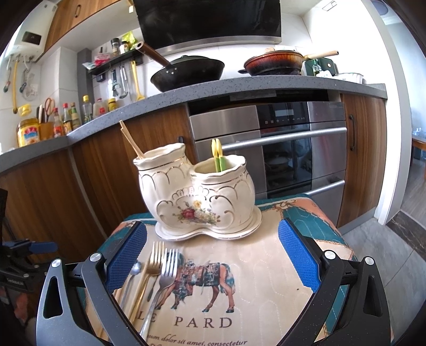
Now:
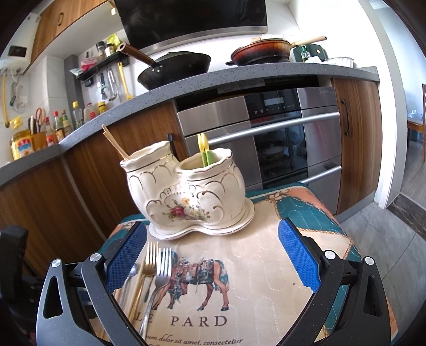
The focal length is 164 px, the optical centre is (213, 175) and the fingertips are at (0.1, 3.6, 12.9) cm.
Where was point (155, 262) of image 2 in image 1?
[160, 261]
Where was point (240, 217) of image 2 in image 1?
[247, 223]
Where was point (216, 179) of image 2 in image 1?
[230, 185]
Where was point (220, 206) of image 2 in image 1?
[231, 211]
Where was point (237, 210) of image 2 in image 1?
[246, 217]
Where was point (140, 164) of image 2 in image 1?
[155, 163]
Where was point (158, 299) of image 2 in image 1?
[162, 299]
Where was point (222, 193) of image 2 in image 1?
[235, 198]
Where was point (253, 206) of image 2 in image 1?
[261, 214]
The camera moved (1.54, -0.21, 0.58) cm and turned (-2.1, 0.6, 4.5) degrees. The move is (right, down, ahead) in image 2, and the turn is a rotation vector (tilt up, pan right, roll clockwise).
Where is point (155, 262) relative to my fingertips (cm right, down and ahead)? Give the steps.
Same point in image 1: (160, 261)
Lens distortion: too large to triangulate
Depth ≈ 21.8 cm
Right of the camera ≈ -9.0 cm
Down from the camera ≈ 13.4 cm
From the fingertips = (right, down, depth) - fingertips = (-9.0, 13.4, 21.8) - (0.1, 3.6, 12.9) = (-9.1, 9.8, 8.9) cm
Would closing now pinch that exact spot? no
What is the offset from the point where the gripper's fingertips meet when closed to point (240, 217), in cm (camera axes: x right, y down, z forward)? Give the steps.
Same point in image 1: (247, 223)
Lens distortion: small
Without the rotation = (247, 223) rotated by (2.1, -0.6, -4.5) degrees = (248, 214)
Disparity in x = 248 - 240 = 8 px, too small to triangulate
Depth ≈ 23.1 cm
Right of the camera = (x - centre x) * depth / focal length = (240 - 213) * 23.1 / 164 = 3.8 cm
Down from the camera = (y - centre y) * depth / focal length = (217 - 175) * 23.1 / 164 = 5.9 cm
From the fingertips = (right, down, depth) - fingertips = (3.8, 5.9, 23.1) - (0.1, 3.6, 12.9) = (3.7, 2.3, 10.2) cm
Would closing now pinch that exact spot? no
